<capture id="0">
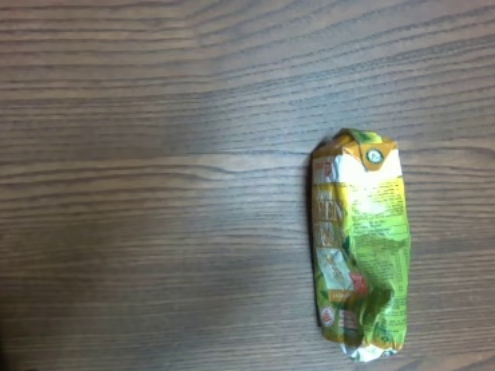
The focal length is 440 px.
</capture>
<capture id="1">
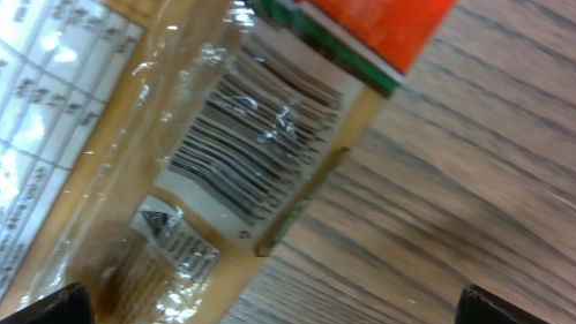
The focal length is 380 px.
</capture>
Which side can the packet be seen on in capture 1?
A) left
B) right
A)
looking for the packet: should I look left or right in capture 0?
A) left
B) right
B)
